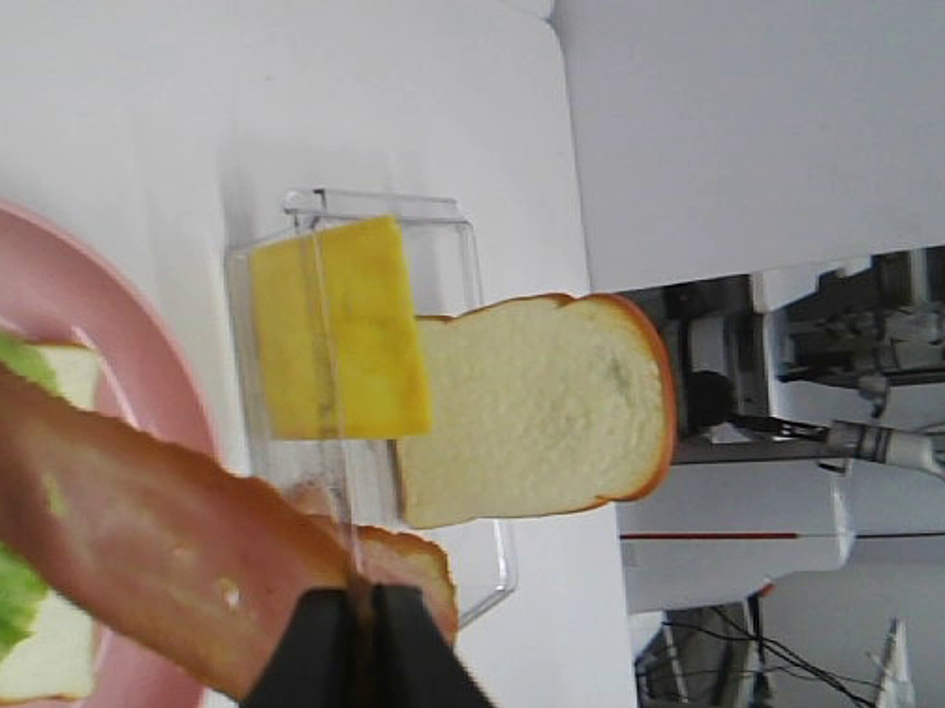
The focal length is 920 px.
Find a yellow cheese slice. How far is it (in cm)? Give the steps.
Location: (339, 346)
Opposite edges: (319, 231), (353, 436)
Apparent size = sqrt((353 - 319)**2 + (436 - 231)**2) = 208 px
True size ~ 7.9 cm
Depth = focal length * true size / apparent size = 920 * 7.9 / 208 = 34.9 cm
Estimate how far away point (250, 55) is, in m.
0.41
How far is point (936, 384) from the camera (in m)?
2.05
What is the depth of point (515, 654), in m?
0.58
